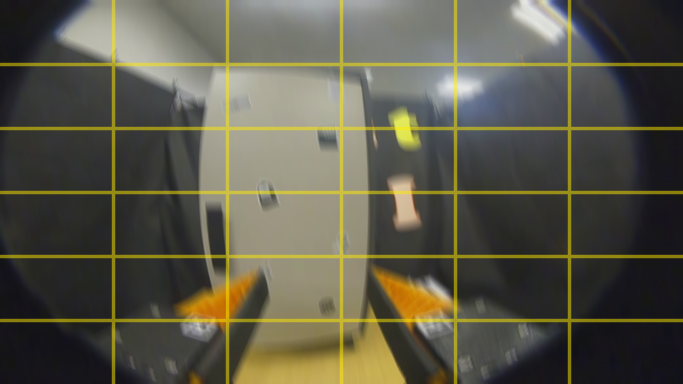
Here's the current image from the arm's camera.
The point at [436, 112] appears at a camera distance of 1.35 meters.
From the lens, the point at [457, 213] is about 1.10 meters away.
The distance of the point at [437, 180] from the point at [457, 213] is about 0.27 meters.
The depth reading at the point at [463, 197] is 1.09 meters.
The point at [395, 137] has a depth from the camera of 1.29 meters.
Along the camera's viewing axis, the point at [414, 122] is 1.32 meters out.
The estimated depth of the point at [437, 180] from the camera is 1.25 meters.
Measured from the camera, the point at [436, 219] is 1.22 meters away.
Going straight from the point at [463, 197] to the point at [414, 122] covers 0.65 meters.
